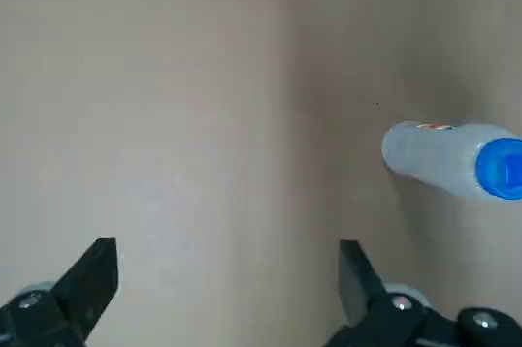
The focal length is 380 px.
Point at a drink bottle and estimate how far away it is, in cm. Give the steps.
Location: (468, 162)
Endpoints: (468, 198), (471, 124)
Size in the image = sqrt((471 - 468)^2 + (198 - 124)^2) = 74 px
Physical size: about 8.7 cm
Depth = focal length * physical size / size in the image = 380 * 8.7 / 74 = 44.7 cm
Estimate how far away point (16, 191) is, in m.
0.599
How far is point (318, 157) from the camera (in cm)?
61.1
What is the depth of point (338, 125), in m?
0.612
